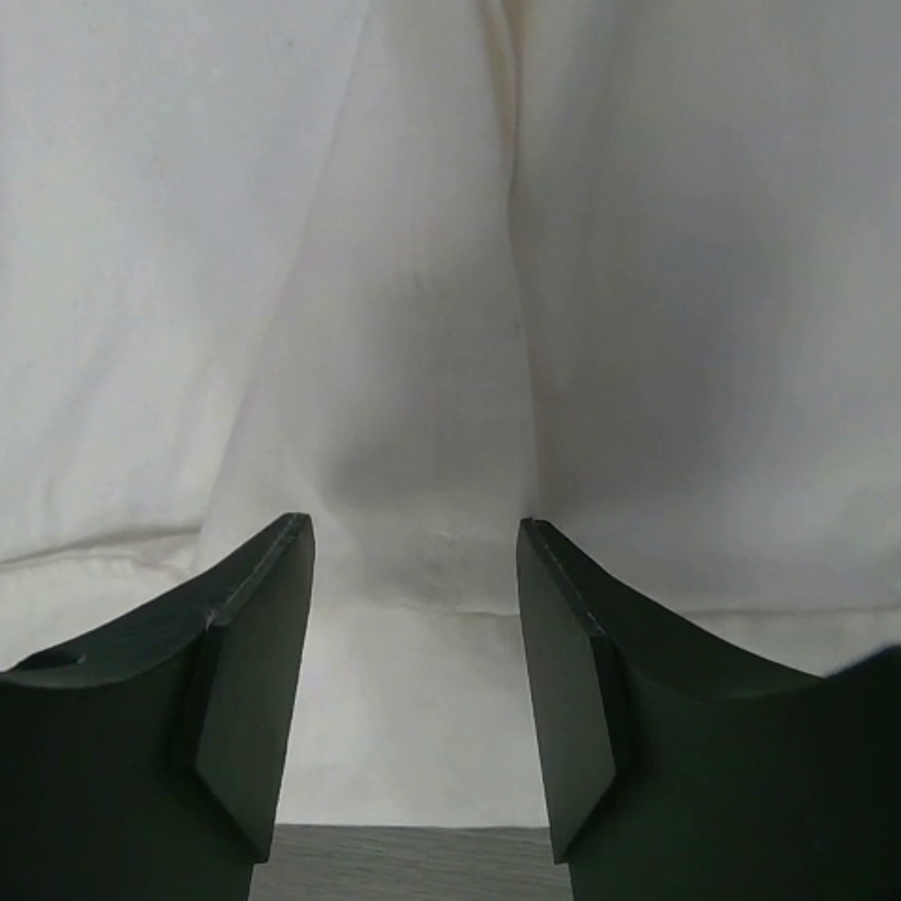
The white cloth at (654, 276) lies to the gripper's right.
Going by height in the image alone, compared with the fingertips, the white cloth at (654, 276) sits higher.
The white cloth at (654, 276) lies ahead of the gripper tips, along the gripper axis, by 2.3 centimeters.
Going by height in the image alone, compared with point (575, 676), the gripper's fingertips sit higher.
